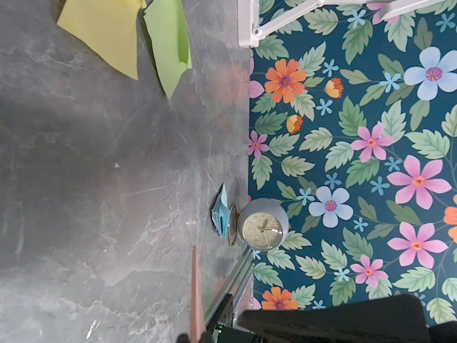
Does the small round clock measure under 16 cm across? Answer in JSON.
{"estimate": true}
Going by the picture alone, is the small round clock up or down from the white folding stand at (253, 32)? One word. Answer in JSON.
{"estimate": "down"}
